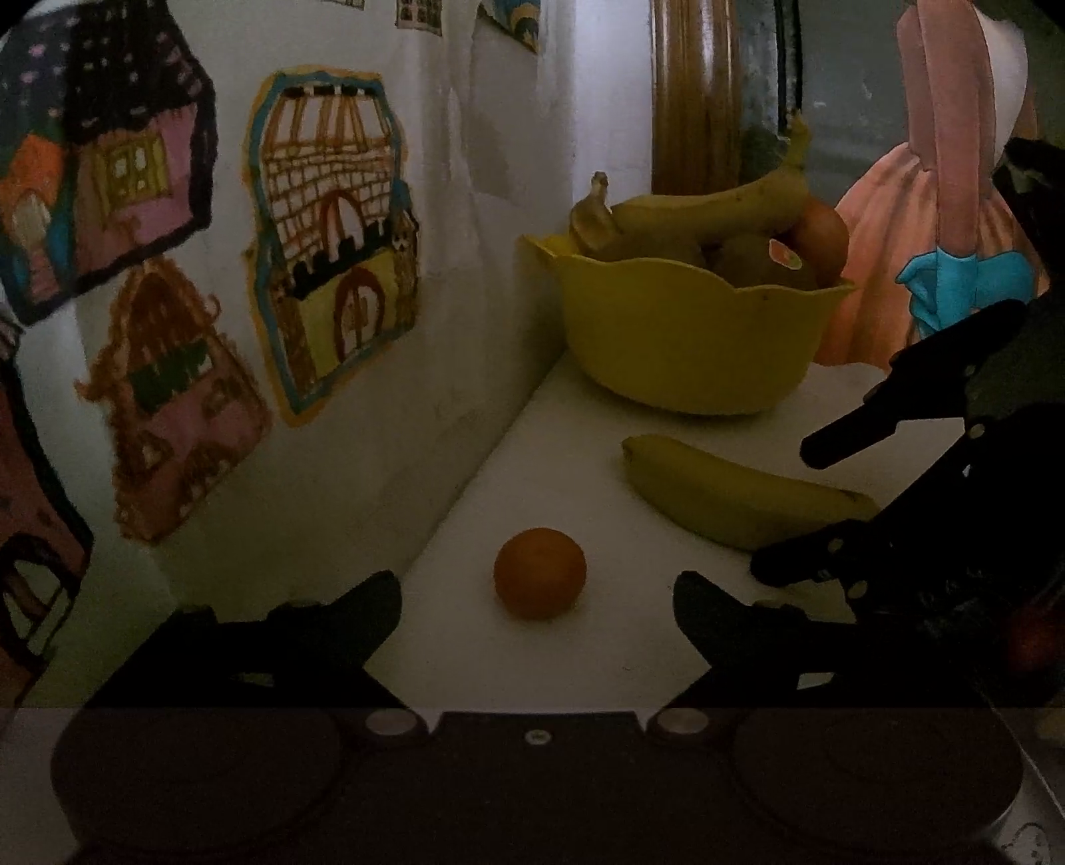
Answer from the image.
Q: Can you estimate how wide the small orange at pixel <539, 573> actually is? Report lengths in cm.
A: 3.2 cm
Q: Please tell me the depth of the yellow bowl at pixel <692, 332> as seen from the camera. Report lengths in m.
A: 0.233 m
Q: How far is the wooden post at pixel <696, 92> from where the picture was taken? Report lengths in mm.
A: 306 mm
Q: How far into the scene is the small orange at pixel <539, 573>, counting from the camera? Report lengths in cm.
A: 16.2 cm
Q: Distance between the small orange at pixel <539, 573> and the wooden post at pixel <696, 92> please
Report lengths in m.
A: 0.385 m
